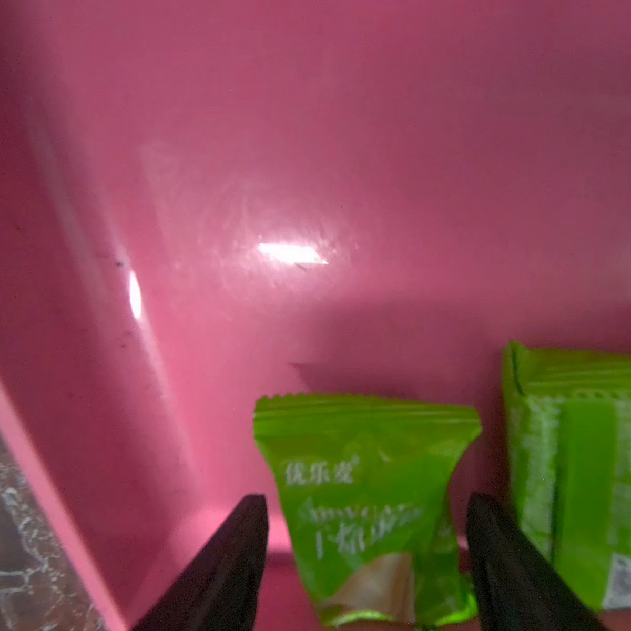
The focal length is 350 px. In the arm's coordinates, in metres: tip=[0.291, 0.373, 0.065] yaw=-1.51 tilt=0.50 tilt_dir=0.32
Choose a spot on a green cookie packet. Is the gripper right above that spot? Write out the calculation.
Green cookie packet: at (360, 491)
Spot straight below the gripper: (367, 512)
Error right in the image ≈ 0.001 m
Error up in the image ≈ 0.012 m
Image right, in the arm's axes = (cos(yaw), sin(yaw)) = (cos(-1.51), sin(-1.51)) = (0.061, -0.998)
Image up, in the arm's axes = (-sin(yaw), cos(yaw)) = (0.998, 0.061)
Move = error right × image right + error up × image up = 0.001 × (0.061, -0.998) + 0.012 × (0.998, 0.061) = (0.012, 0.000) m
Target = tip + move = (0.291, 0.373) + (0.012, 0.000) = (0.303, 0.373) m
Length of the move = √(0.012² + 0.000²) = 0.012 m
Lined up (within 0.02 m)? 0.012 < 0.02, so yes
